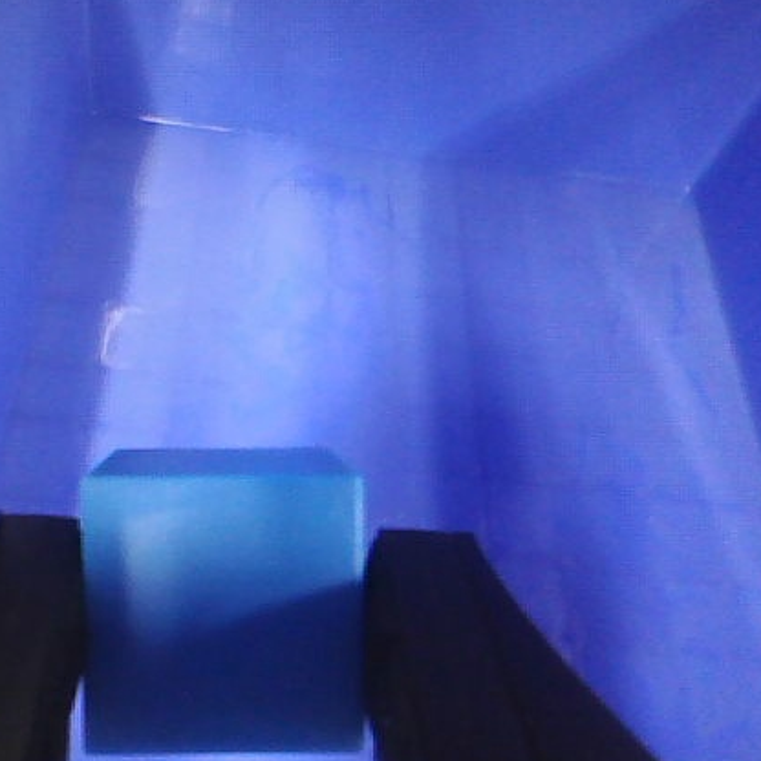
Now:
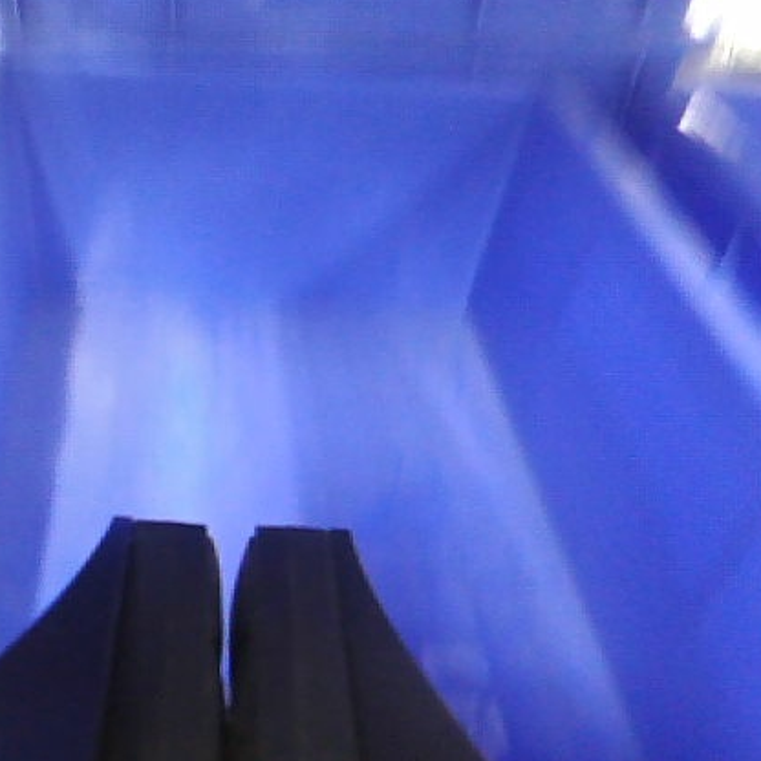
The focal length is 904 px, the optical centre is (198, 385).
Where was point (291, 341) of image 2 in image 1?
[441, 217]
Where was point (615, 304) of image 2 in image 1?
out of view
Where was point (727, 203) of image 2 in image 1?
out of view
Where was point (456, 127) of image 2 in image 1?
out of view
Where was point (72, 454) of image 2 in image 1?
[124, 372]
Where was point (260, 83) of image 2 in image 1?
out of view
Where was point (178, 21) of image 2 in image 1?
out of view
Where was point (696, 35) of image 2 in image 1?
out of view
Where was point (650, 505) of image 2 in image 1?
out of view
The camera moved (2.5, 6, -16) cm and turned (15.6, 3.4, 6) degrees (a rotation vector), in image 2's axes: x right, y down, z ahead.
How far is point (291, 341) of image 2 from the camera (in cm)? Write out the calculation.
In image 1: (441, 217)
Lens distortion: small
With the camera's turn undone = (441, 217) rotated by (-15.6, -3.4, -6) degrees = (375, 444)
Disparity in y = 444 − 341 = 103 px
Pixels from centre = 444 − 385 = 59 px
Depth = (focal length × move down − pixels from centre × move ahead) / disparity = (904 × 6 − 59 × (-16)) / 103 = (5424 − (-944)) / 103 = 6368 / 103 = 61.8 cm
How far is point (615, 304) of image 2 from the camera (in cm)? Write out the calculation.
In image 1: out of view, so can't triangulate
Depth ≈ 44.4 cm
